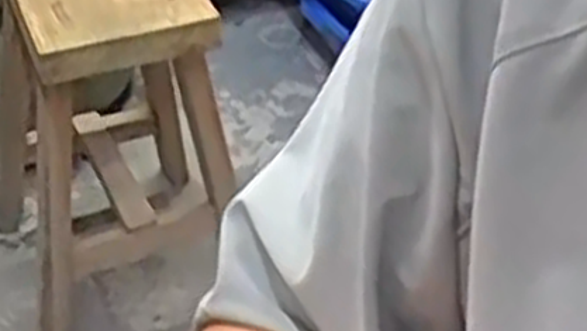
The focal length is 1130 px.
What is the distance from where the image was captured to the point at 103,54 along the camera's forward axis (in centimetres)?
113.3

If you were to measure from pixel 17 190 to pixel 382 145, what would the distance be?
4.247 ft

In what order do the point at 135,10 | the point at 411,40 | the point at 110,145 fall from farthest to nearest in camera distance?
1. the point at 110,145
2. the point at 135,10
3. the point at 411,40

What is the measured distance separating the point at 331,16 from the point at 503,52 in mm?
1434

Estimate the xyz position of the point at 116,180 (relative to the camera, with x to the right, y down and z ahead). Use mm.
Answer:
(-248, 22, 1571)

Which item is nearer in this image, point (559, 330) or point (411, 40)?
point (559, 330)

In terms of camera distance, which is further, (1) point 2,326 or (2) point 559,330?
(1) point 2,326

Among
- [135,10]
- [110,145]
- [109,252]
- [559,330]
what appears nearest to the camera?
[559,330]

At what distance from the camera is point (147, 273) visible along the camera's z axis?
4.871ft

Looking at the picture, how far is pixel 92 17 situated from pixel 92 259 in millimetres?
335

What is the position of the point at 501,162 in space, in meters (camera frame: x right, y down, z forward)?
(0.051, -0.001, 0.281)

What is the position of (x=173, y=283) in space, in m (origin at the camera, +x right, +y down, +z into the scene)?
(-0.156, 0.154, 1.478)

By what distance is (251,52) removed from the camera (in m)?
1.91

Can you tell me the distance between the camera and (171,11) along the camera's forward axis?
1.18 meters

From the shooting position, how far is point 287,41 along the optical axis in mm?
1955

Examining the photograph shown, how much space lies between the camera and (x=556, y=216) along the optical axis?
10.78 inches

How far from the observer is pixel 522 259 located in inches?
11.10

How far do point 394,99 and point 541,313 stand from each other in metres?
0.07

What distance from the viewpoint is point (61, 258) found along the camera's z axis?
4.356ft

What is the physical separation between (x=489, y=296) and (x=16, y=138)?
1.25 meters

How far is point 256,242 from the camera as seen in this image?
38.4 cm

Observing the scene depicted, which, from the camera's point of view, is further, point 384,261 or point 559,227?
point 384,261

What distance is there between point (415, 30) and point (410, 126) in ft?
0.09
